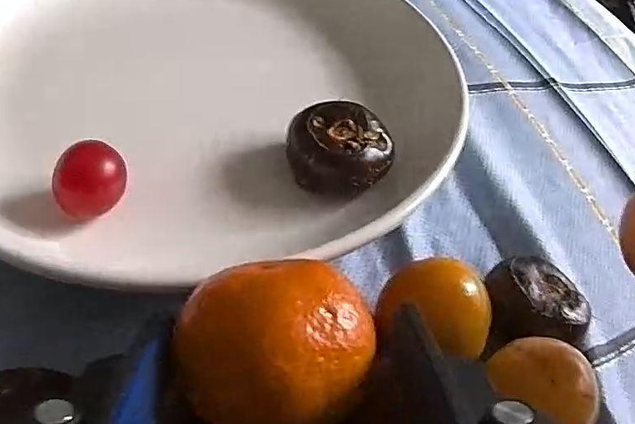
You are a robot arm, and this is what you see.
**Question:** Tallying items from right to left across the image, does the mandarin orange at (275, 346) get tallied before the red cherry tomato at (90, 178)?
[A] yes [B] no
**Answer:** [A]

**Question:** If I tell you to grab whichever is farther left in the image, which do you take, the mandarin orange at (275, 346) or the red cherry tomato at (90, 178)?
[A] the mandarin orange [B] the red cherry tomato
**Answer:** [B]

